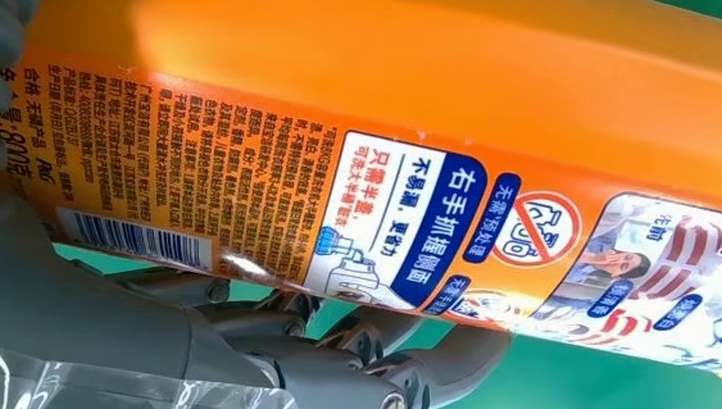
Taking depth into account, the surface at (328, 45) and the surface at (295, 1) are 0.009 m apart.
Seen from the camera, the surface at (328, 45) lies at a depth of 0.098 m.
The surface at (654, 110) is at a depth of 0.106 m.
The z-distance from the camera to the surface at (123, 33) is 0.094 m.
